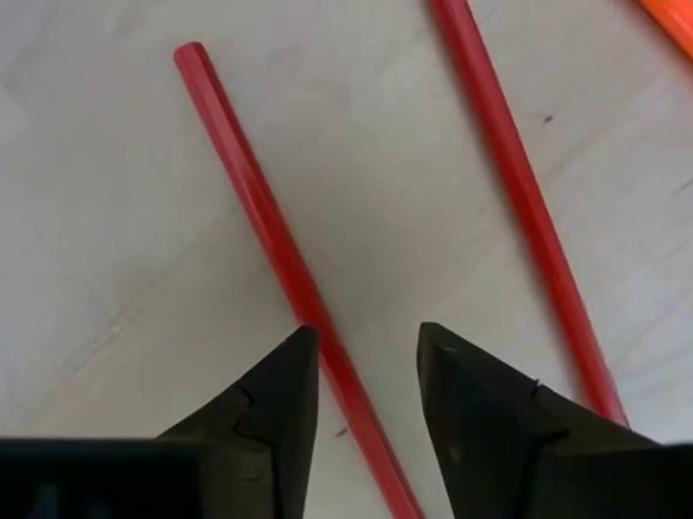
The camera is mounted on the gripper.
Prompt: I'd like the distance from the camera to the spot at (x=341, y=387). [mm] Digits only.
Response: 119

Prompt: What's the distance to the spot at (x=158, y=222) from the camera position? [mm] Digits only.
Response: 110

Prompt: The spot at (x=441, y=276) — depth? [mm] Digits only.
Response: 123

